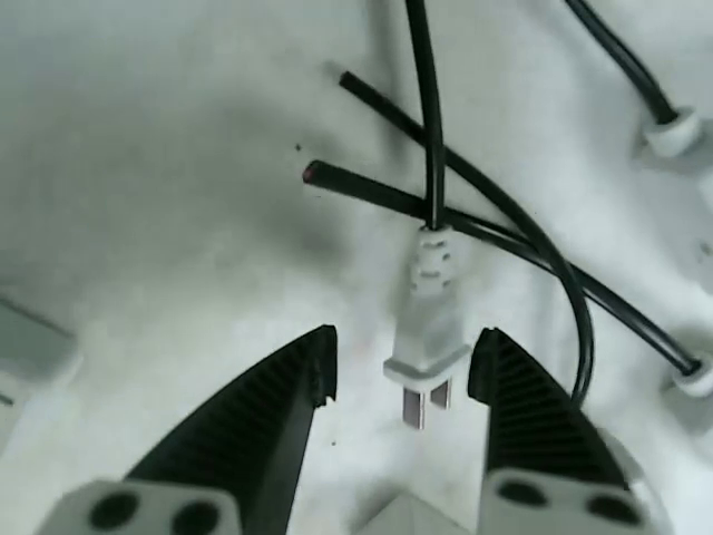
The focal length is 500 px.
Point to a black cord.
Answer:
(429, 124)

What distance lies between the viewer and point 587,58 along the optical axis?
139 millimetres

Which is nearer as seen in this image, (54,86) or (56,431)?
(54,86)

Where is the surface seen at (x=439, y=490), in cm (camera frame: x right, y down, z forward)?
(3.2, 8.3, 18.2)

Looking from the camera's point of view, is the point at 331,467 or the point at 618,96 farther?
the point at 331,467

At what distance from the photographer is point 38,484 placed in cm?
16.9

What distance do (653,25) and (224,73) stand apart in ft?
0.383

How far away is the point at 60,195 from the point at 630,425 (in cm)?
20.2

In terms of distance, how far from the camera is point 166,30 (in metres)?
0.128

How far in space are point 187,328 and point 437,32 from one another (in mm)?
111

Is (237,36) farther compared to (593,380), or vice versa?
(593,380)

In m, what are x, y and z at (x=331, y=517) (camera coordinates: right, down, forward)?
(-0.007, 0.092, 0.182)

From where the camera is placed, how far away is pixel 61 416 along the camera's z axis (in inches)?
6.45

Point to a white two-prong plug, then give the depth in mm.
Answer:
(429, 336), 144 mm

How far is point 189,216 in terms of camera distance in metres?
0.145

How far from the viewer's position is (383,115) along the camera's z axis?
0.450 feet

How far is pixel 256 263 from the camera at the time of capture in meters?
0.151

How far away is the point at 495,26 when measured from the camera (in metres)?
0.134

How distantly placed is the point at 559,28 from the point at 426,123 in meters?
0.042
